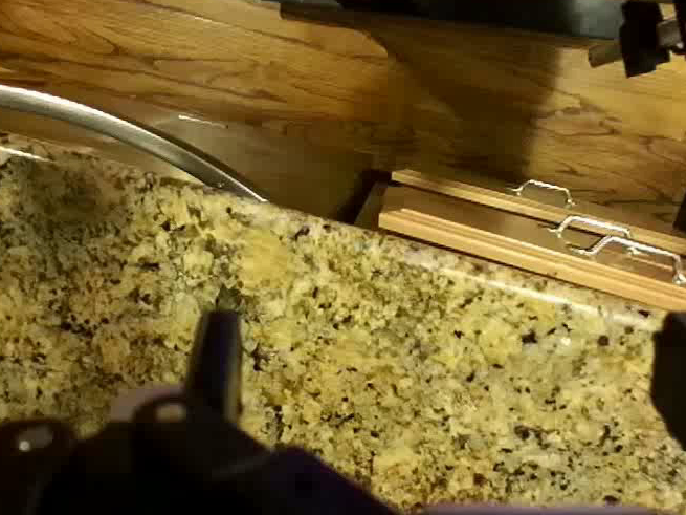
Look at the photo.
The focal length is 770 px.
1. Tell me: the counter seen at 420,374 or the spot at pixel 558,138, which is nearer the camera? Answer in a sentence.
Of the spot at pixel 558,138 and the counter seen at 420,374, the one nearer the lens is the counter seen at 420,374.
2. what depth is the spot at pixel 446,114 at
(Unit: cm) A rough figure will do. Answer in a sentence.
From the lens, the spot at pixel 446,114 is about 156 centimetres away.
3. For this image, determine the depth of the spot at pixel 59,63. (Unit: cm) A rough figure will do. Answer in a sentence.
The spot at pixel 59,63 lies at roughly 161 centimetres from the camera.
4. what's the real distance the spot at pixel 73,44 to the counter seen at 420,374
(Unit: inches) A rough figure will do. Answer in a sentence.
The segment joining the spot at pixel 73,44 and the counter seen at 420,374 has a length of 50 inches.
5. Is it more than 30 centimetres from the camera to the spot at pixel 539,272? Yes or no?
Yes
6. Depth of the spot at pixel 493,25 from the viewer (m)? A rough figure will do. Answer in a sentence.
In camera coordinates, the spot at pixel 493,25 has a depth of 1.42 metres.
